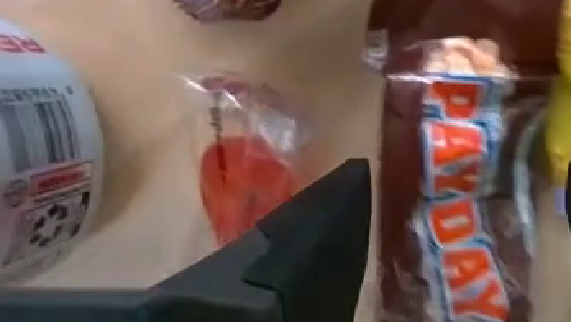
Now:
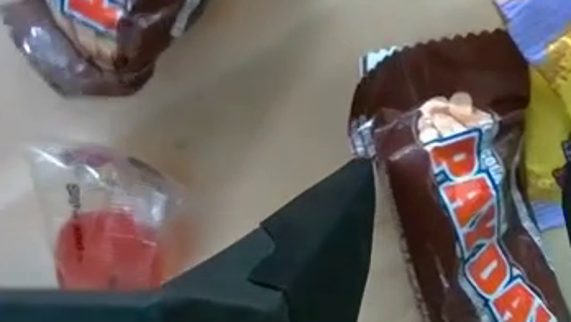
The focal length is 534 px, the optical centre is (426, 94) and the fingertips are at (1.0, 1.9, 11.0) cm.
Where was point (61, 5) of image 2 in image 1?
out of view
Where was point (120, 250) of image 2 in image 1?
[258, 171]
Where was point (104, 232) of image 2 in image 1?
[244, 154]
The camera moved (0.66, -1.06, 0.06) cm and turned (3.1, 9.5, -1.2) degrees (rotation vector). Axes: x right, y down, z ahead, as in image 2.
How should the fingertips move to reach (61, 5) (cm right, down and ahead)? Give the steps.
Match in image 1: out of view, so can't triangulate
Depth by eye ≈ 10.2 cm
Right of the camera = (x − centre x) × depth / focal length = (61 − 426) × 10.2 / 534 = -7.0 cm
Down from the camera = (y − centre y) × depth / focal length = (5 − 94) × 10.2 / 534 = -1.7 cm
From the fingertips = (right, down, depth) − fingertips = (-7.0, -1.7, 10.2) − (1.0, 1.9, 11.0) = (-8.0, -3.6, -0.8) cm
Would the fingertips close on that exact spot? no
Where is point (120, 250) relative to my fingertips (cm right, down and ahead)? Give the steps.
Match in image 1: (258, 171)
Lens distortion: small
Without the rotation = (258, 171) rotated by (-3.1, -9.5, 1.2) degrees = (150, 203)
Disparity in y = 203 − 250 = -47 px
Pixels from centre = 203 − 94 = 109 px
Depth = (focal length × move down − pixels from centre × move ahead) / disparity = (534 × (-1.06) − 109 × 0.06) / (-47) = (-566.04 − 6.54) / (-47) = -572.58 / (-47) = 12.2 cm
Right of the camera = (x − centre x) × depth / focal length = (120 − 426) × 12.2 / 534 = -7.0 cm
Down from the camera = (y − centre y) × depth / focal length = (250 − 94) × 12.2 / 534 = 3.6 cm
From the fingertips = (right, down, depth) − fingertips = (-7.0, 3.6, 12.2) − (1.0, 1.9, 11.0) = (-8.0, 1.7, 1.2) cm
Would the fingertips close on that exact spot? no
